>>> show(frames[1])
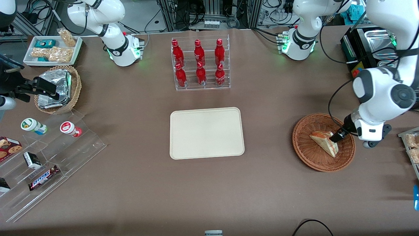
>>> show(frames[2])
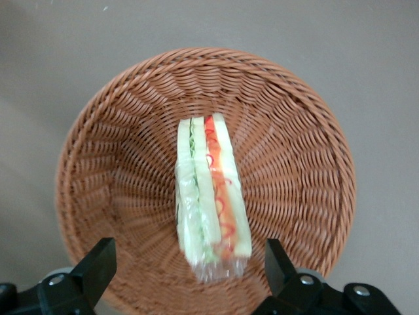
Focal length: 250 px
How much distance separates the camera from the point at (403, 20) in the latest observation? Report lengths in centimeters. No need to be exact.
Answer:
I'd estimate 28 centimeters.
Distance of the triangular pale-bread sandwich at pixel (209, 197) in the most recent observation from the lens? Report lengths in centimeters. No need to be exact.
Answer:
It's roughly 20 centimeters from the lens.
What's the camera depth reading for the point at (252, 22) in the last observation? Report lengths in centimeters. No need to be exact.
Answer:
About 28 centimeters from the camera.
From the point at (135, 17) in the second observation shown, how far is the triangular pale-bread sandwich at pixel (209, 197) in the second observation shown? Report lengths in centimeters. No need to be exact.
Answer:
It comes to 21 centimeters.
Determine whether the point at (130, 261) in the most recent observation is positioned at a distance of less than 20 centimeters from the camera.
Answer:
No
